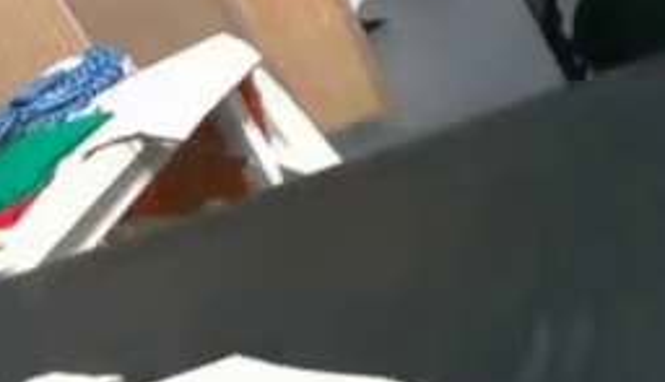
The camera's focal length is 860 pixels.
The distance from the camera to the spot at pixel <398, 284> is 15.8 inches.
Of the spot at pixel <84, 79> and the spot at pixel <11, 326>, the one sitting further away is the spot at pixel <84, 79>.
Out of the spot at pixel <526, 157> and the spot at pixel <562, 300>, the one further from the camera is the spot at pixel <526, 157>.
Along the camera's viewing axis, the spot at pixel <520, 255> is 14.7 inches out.
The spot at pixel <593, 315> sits 12.6 inches from the camera.
